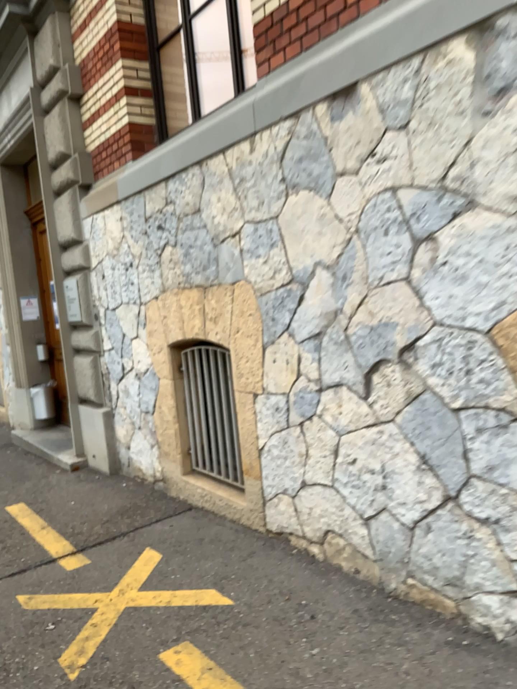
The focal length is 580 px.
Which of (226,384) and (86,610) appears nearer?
(86,610)

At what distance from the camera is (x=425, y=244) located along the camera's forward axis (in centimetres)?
226

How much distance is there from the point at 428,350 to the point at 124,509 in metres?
2.84

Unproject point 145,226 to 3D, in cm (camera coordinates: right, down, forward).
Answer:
(-84, -83, 433)

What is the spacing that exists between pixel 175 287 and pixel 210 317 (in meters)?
0.52

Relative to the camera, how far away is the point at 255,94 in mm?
3051

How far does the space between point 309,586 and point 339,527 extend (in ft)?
1.05

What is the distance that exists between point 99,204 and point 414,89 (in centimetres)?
324

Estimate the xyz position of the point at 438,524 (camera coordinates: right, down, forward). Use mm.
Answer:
(750, 777, 2389)

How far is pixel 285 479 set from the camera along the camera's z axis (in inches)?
128

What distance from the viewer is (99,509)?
4320mm

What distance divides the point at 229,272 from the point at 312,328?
0.80 meters

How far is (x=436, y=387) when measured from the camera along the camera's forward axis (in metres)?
2.31

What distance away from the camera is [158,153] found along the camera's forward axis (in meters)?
3.90

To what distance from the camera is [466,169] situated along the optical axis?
207 cm

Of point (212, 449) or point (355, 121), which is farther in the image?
point (212, 449)

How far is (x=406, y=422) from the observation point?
2.46 meters

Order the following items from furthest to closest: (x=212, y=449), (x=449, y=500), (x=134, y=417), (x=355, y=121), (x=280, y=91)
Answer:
1. (x=134, y=417)
2. (x=212, y=449)
3. (x=280, y=91)
4. (x=355, y=121)
5. (x=449, y=500)

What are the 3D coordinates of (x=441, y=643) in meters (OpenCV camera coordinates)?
(0.71, 1.18, 2.23)

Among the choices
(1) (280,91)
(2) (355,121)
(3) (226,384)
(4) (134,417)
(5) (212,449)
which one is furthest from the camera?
(4) (134,417)

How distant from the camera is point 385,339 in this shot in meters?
2.50

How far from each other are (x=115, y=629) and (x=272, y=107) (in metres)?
2.60

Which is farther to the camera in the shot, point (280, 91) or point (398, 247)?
point (280, 91)
